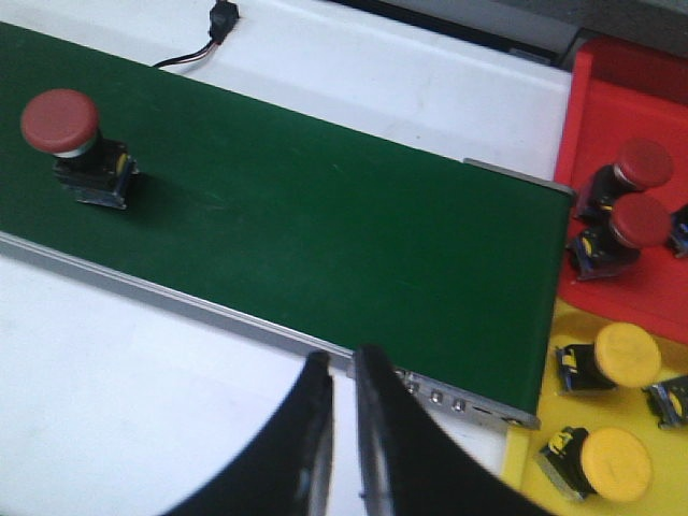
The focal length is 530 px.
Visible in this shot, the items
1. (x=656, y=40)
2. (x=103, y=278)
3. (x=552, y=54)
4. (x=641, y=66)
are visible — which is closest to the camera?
(x=103, y=278)

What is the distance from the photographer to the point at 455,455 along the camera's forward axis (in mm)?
73

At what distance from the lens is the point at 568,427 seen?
1.130 feet

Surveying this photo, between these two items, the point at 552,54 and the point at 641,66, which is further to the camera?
the point at 552,54

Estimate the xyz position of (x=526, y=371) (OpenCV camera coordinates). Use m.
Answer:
(0.108, 0.073, 0.310)

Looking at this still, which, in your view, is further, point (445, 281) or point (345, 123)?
point (345, 123)

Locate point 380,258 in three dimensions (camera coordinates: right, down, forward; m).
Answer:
(0.025, 0.008, 0.333)

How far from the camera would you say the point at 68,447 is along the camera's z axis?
346 millimetres

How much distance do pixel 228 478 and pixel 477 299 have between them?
277mm

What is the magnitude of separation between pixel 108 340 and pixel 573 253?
34.4 centimetres

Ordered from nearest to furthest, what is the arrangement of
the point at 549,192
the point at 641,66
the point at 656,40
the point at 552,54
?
the point at 549,192
the point at 656,40
the point at 641,66
the point at 552,54

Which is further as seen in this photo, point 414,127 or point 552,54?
point 552,54

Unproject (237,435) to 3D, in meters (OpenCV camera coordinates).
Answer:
(-0.069, 0.127, 0.354)

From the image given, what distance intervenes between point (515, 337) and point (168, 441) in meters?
0.232

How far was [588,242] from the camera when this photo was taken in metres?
0.375

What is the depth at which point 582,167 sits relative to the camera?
17.37 inches

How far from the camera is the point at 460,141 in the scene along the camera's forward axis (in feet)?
1.480

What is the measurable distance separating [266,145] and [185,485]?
22.7 cm

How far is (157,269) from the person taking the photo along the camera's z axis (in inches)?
12.69

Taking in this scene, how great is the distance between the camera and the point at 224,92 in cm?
37.3

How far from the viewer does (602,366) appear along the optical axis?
309 mm

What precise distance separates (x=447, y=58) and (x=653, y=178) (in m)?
0.213

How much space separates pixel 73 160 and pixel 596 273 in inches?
13.82
